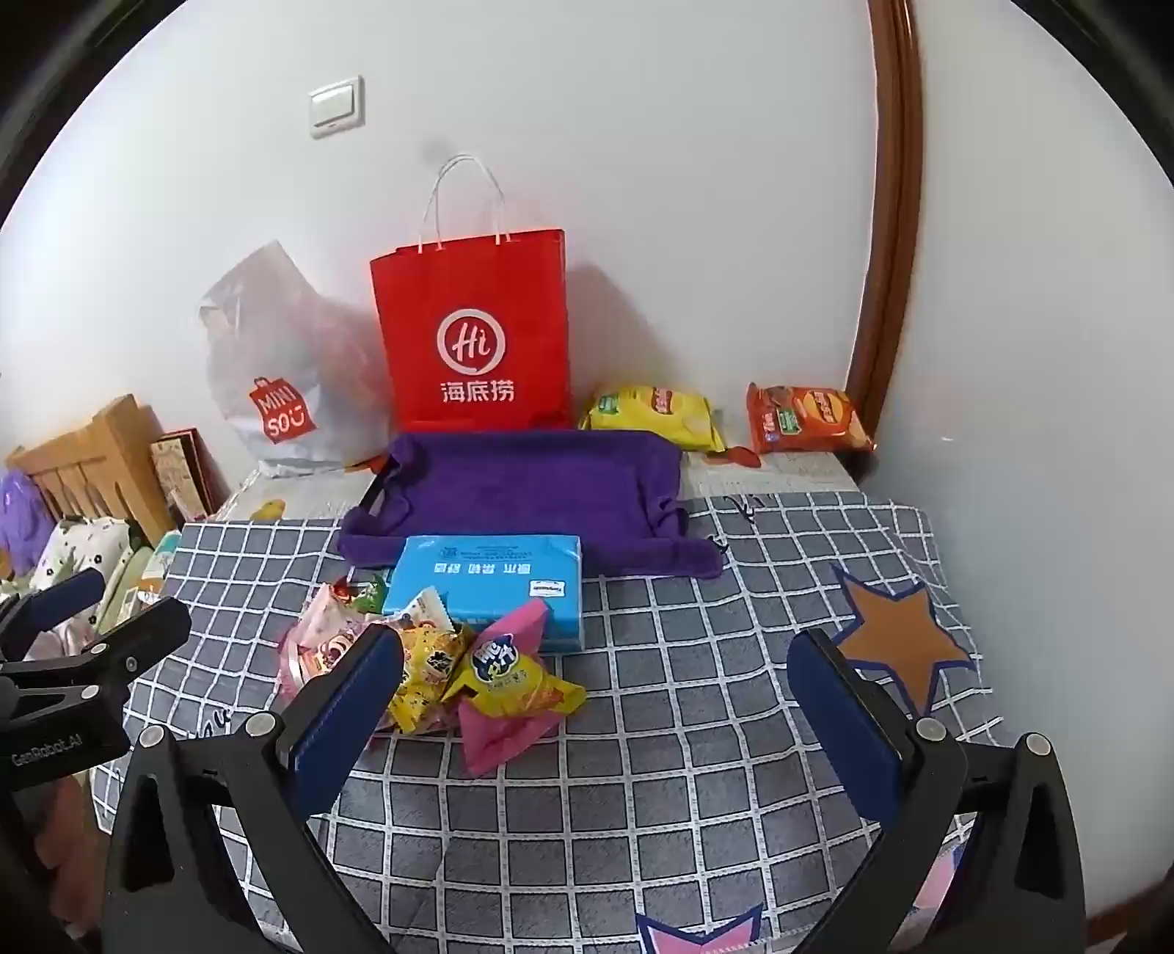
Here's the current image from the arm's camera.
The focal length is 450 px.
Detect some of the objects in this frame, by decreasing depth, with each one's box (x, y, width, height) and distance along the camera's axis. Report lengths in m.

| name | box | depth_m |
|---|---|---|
| orange snack bag | [746, 382, 129, 72] | 0.593 |
| yellow snack bag | [580, 386, 146, 66] | 0.585 |
| purple towel | [338, 430, 385, 148] | 0.510 |
| red paper bag | [249, 378, 67, 67] | 0.487 |
| red paper bag | [371, 154, 201, 277] | 0.486 |
| white plastic bag | [200, 241, 190, 235] | 0.456 |
| blue tissue box | [383, 535, 199, 118] | 0.337 |
| pink snack bag | [277, 583, 88, 118] | 0.287 |
| pink snack bag | [444, 598, 142, 178] | 0.264 |
| yellow snack bag | [443, 633, 143, 85] | 0.263 |
| yellow snack bag | [388, 625, 85, 108] | 0.257 |

